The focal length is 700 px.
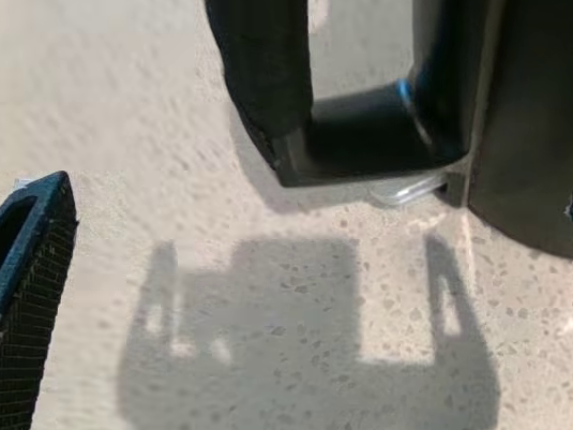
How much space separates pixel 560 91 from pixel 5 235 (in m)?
0.132

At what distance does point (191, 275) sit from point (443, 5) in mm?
160

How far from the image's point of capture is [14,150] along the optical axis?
322 mm

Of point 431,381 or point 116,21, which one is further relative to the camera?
point 116,21

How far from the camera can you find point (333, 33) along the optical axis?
0.305m

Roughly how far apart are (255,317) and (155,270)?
1.90 inches

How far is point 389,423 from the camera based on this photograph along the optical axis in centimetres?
24.8

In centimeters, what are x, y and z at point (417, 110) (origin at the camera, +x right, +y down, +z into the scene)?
(3.7, -3.0, 20.2)

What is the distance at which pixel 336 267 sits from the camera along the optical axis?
270mm

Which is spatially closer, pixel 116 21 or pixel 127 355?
pixel 127 355

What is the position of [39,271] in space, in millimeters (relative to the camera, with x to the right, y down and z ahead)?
(-37, 8, 101)

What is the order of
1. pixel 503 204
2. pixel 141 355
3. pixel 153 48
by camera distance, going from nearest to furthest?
1. pixel 503 204
2. pixel 141 355
3. pixel 153 48

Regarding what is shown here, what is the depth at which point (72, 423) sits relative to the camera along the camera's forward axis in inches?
10.77

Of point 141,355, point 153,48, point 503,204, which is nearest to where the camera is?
point 503,204

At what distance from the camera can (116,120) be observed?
12.41 inches

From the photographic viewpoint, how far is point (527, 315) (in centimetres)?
24.9

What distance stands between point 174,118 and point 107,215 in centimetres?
5.2

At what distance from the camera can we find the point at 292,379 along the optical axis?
26.0cm

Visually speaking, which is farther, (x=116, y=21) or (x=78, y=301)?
(x=116, y=21)

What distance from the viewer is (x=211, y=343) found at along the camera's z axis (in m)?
0.271

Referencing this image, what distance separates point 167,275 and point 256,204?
4.7 cm

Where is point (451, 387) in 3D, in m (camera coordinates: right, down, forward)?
(0.058, 0.061, 0.247)

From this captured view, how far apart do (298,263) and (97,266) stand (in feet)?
0.288
